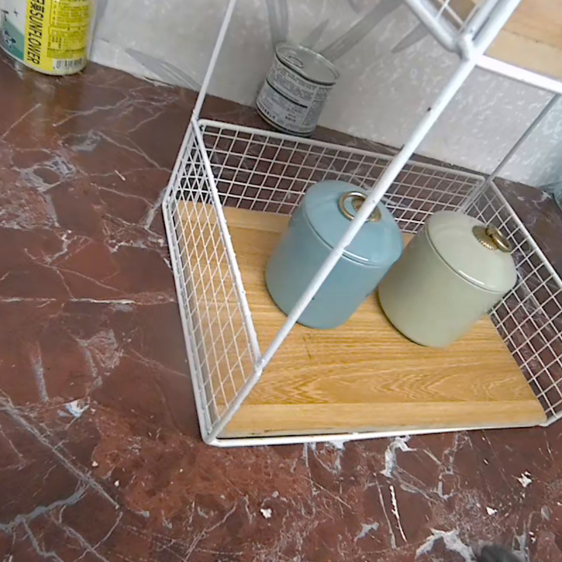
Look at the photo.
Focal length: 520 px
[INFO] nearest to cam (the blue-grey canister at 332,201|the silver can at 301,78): the blue-grey canister
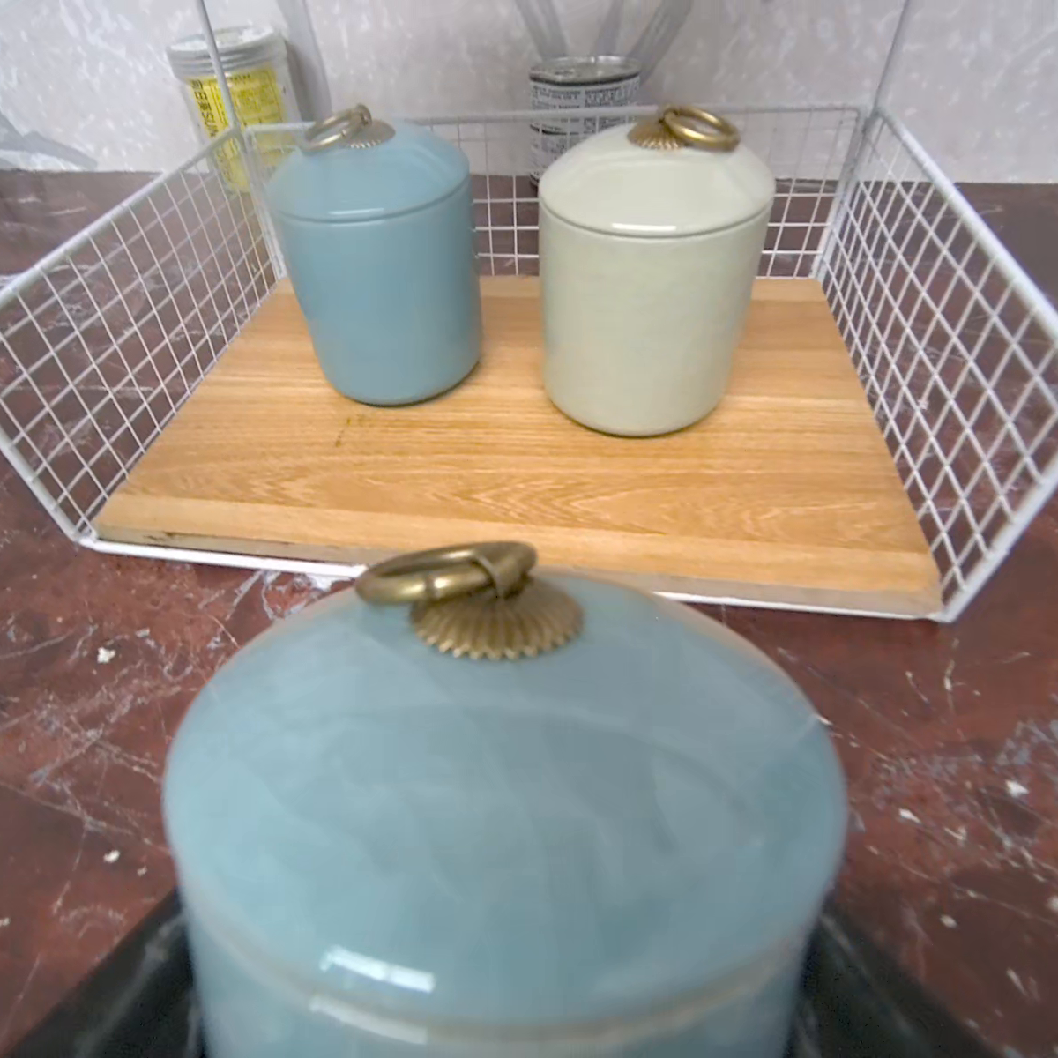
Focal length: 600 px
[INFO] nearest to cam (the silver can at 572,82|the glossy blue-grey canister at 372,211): the glossy blue-grey canister
